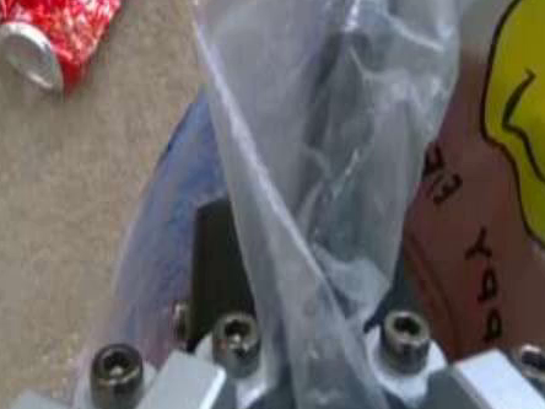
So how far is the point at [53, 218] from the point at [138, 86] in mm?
107 mm.
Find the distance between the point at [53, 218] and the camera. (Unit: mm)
421 mm.
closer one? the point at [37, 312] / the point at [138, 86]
The point at [37, 312].
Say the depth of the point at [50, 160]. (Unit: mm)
432 mm.
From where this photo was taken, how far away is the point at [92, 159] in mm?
443 mm.
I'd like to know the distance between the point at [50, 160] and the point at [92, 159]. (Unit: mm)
30 mm.
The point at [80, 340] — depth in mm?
405 mm.
